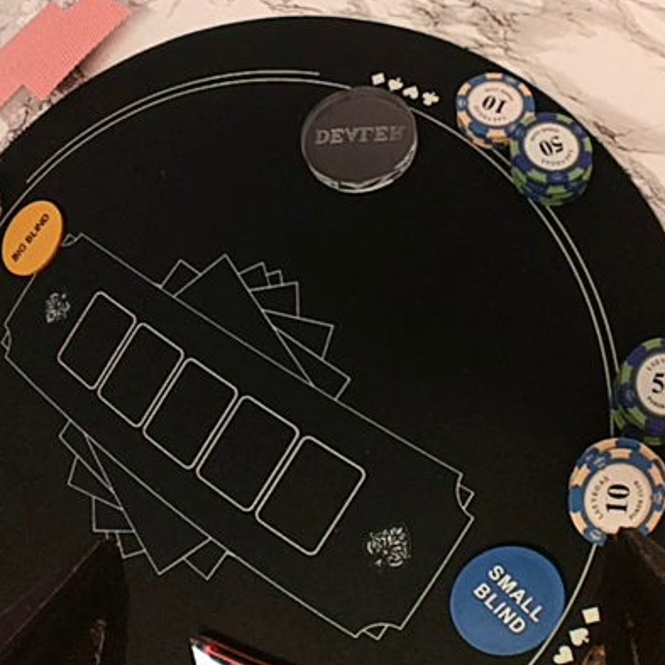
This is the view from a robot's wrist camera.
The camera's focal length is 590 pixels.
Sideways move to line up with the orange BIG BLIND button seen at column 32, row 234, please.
Left 199 mm
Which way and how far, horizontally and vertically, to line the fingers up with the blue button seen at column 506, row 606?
Right 61 mm, then down 127 mm
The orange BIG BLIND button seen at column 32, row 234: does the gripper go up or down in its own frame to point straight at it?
Down
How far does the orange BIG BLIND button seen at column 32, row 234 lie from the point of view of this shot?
About 318 mm
